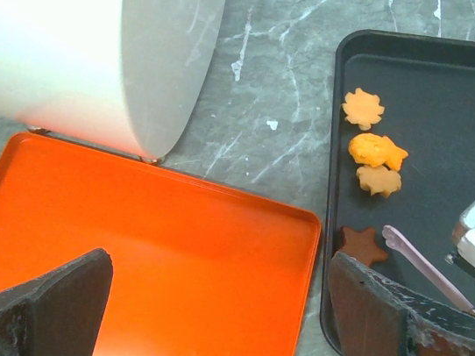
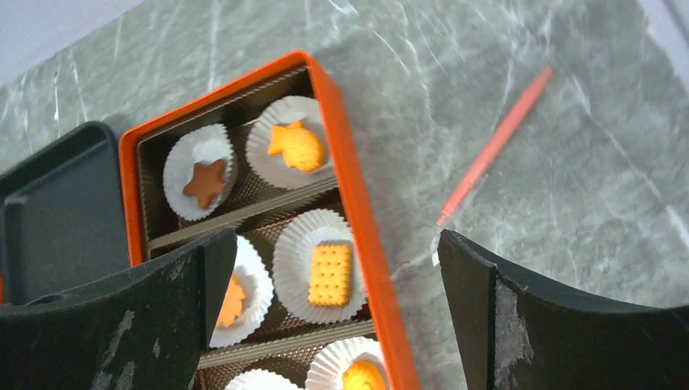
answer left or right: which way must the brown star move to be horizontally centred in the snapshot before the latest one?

left

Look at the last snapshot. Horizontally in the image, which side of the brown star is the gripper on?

right

